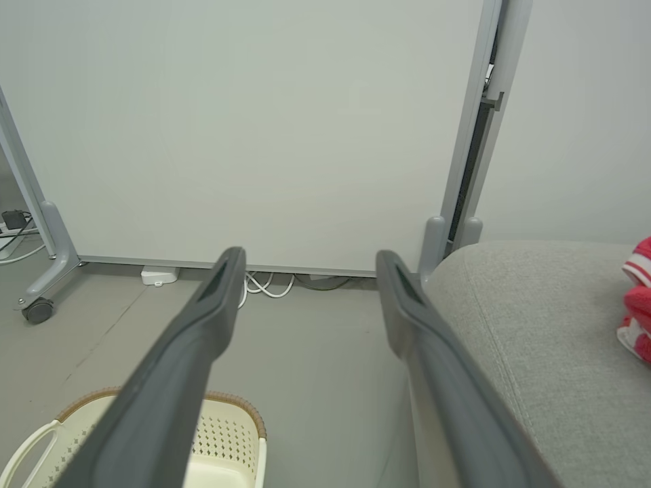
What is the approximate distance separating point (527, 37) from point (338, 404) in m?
0.725

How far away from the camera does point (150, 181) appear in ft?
2.425

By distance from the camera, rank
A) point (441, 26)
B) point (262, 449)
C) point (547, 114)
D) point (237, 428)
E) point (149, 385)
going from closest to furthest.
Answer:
point (149, 385), point (262, 449), point (237, 428), point (441, 26), point (547, 114)

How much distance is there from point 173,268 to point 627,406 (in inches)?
36.45

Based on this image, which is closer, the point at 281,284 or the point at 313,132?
the point at 313,132

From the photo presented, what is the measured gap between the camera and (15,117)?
67.4 cm

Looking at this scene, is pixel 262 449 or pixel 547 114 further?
pixel 547 114

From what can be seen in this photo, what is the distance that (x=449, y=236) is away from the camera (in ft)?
2.610

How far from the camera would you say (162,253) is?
0.847 m

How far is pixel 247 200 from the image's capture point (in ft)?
2.464

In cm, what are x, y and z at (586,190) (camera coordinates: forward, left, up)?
(68.4, -53.9, 11.2)

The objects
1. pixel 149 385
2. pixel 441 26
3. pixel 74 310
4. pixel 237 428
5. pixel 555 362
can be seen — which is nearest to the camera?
pixel 149 385

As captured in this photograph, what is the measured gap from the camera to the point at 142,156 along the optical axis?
0.708m

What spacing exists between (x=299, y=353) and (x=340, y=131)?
0.472 meters

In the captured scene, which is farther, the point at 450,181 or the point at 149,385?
the point at 450,181

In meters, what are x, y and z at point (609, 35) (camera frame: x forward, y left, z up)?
(0.535, -0.475, 0.348)

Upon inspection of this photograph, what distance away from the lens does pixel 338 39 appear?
1.876 feet

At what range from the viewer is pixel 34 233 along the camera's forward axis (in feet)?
3.616

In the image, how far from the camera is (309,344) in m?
0.734

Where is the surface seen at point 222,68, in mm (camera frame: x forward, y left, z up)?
(605, 193, 330)

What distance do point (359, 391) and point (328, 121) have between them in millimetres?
528

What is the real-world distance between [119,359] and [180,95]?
563mm

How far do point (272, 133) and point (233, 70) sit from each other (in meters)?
0.134
